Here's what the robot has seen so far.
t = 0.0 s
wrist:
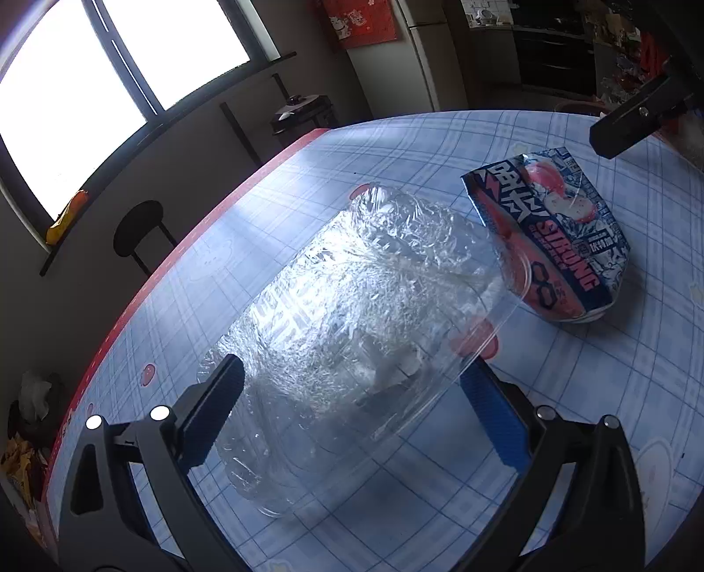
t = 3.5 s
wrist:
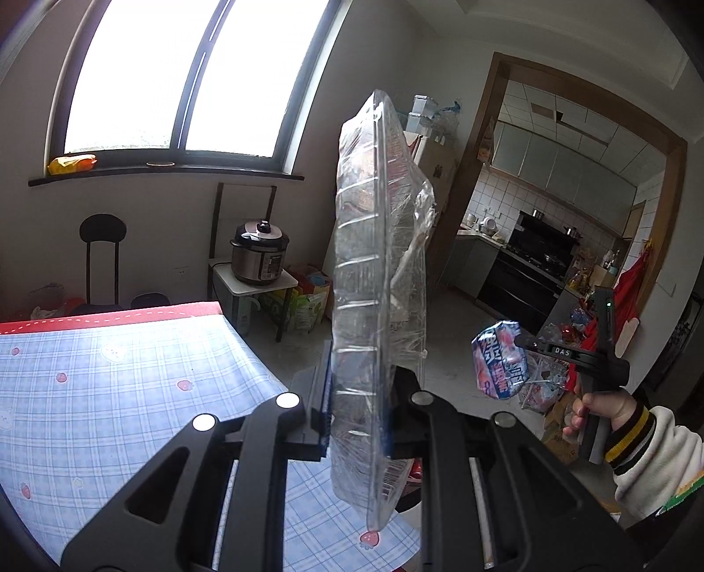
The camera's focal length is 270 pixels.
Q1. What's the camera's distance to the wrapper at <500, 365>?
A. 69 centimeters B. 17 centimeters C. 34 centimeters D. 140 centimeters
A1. C.

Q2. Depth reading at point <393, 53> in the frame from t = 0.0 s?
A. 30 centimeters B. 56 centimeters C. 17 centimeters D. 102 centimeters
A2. D.

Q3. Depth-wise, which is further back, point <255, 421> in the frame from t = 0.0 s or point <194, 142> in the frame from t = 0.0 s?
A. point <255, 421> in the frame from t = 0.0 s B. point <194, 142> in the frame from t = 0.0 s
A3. B.

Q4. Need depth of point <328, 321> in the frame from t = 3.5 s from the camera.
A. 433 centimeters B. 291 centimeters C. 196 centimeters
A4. C.

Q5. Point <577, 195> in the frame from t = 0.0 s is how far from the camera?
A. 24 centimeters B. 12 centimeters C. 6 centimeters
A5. B.

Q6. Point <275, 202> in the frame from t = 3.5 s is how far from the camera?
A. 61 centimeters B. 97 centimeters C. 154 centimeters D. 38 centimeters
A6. C.

